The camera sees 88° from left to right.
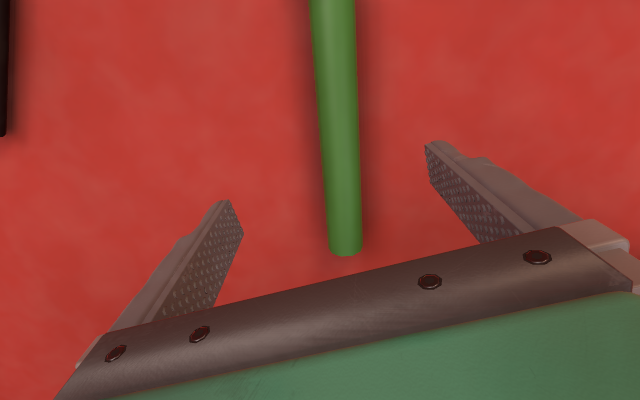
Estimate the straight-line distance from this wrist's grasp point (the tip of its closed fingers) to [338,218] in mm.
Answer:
129

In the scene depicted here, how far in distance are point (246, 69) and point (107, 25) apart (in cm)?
11.9

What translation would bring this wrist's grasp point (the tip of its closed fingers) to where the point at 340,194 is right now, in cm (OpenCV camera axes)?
(1.4, 0.0, 11.6)

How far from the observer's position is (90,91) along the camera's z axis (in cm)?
29.9

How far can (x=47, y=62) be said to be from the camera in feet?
0.950

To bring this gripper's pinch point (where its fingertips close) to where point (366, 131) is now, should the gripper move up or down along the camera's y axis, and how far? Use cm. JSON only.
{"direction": "up", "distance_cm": 6.0}

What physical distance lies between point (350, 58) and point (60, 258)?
0.381m

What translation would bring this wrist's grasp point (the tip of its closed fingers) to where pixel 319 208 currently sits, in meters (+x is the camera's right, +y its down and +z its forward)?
(-0.005, 0.014, 0.160)

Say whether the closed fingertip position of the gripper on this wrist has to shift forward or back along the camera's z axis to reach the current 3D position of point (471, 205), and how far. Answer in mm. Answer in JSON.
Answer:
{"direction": "back", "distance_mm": 61}

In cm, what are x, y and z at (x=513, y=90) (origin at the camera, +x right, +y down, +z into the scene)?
(17.4, -9.8, 29.7)

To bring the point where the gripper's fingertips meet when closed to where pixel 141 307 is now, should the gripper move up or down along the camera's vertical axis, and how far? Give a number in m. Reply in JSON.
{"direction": "down", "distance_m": 0.040}

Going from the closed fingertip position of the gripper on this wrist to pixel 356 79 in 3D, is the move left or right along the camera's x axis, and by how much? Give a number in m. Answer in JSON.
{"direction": "right", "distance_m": 0.025}

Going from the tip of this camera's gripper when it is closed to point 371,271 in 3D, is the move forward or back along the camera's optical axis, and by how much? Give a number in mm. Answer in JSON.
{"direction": "back", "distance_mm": 111}

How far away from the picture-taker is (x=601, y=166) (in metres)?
0.325

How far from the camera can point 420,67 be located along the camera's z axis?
289 millimetres

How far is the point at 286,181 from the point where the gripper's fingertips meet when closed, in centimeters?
15.4

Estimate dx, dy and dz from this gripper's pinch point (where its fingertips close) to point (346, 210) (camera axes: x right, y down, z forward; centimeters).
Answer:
(2.0, 1.5, 12.3)

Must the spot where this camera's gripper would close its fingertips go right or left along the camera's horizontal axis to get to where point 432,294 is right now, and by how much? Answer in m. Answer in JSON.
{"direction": "right", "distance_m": 0.017}

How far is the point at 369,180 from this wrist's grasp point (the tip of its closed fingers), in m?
0.155

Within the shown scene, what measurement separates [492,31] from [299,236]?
0.853ft
